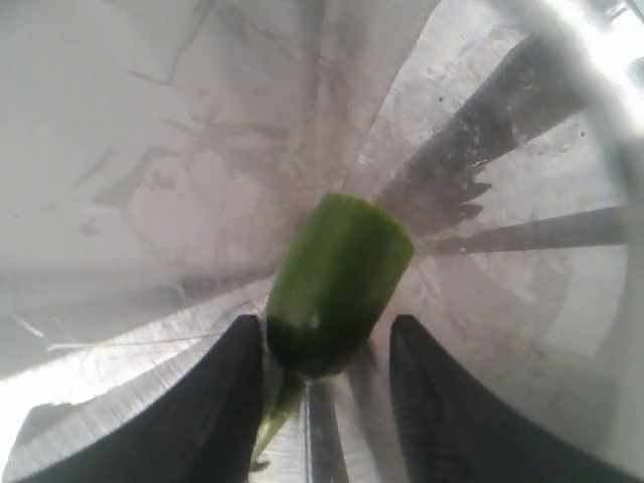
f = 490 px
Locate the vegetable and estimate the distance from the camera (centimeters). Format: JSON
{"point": [337, 283], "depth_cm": 11}
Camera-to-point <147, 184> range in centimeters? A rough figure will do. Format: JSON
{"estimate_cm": 14}
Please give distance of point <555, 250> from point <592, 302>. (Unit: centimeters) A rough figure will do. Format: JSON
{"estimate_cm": 2}
